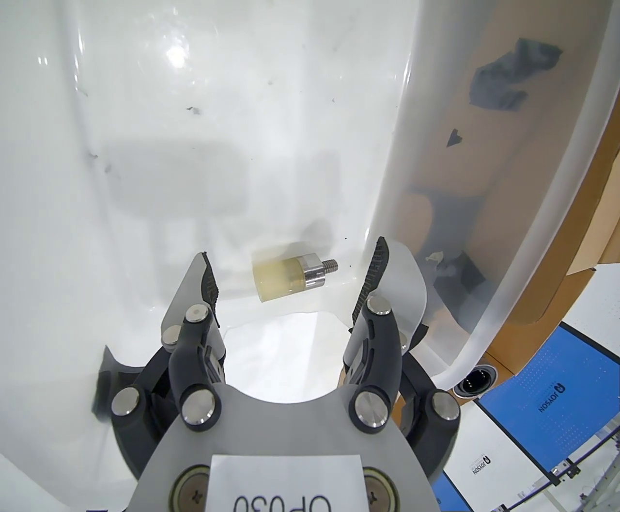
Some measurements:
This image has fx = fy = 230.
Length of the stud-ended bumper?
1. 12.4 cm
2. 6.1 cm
2. 6.1 cm
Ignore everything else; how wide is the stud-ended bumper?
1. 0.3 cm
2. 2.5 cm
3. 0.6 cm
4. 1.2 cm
2. 2.5 cm
